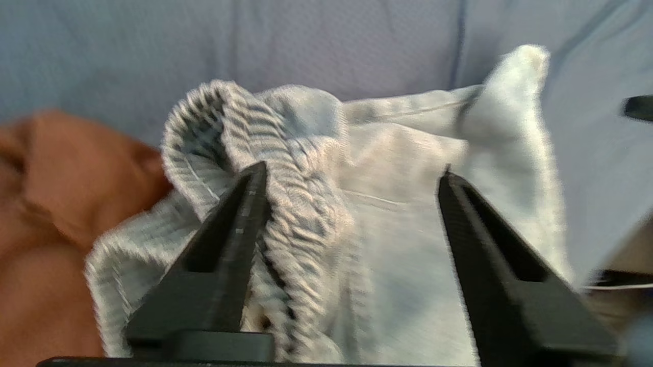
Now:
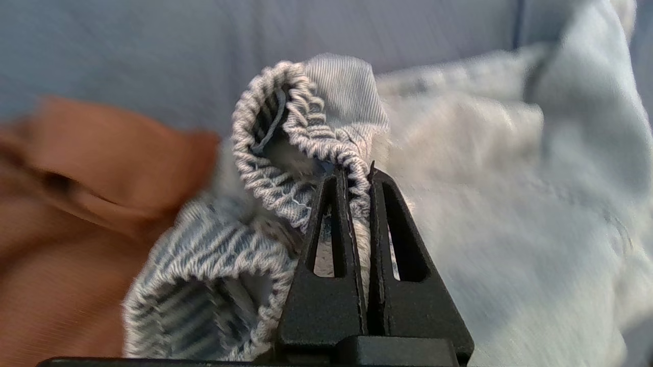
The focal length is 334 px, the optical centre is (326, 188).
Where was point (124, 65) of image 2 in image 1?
[112, 76]
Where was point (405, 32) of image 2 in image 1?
[363, 66]
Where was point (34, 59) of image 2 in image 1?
[29, 64]
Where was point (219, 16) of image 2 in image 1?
[202, 39]
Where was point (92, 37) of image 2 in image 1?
[85, 48]
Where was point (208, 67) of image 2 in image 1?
[189, 83]
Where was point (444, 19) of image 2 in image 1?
[397, 57]
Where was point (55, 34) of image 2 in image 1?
[50, 43]
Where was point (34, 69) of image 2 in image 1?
[28, 72]
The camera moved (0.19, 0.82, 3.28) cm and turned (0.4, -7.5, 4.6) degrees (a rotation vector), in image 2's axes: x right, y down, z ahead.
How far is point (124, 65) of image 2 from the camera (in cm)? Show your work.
Match in image 1: (112, 76)
Lens distortion: small
Without the rotation = (112, 76) rotated by (-0.4, 7.5, -4.6) degrees = (162, 101)
Parallax in x = 162 - 124 = 38 px
Pixels from centre = 162 - 326 = -164 px
Depth = (focal length * move right - pixels from centre * move ahead) / parallax = (334 * 0.19 - (-164) * 3.28) / 38 = (63.46 - (-537.92)) / 38 = 601.38 / 38 = 15.8 cm
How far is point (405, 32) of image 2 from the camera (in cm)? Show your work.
Match in image 1: (363, 66)
Lens distortion: small
Without the rotation = (363, 66) rotated by (-0.4, 7.5, -4.6) degrees = (398, 62)
Parallax in y = 62 - 32 = 30 px
Pixels from centre = 62 - 188 = -126 px
Depth = (focal length * move down - pixels from centre * move ahead) / parallax = (334 * 0.82 - (-126) * 3.28) / 30 = (273.88 - (-413.28)) / 30 = 687.16 / 30 = 22.9 cm
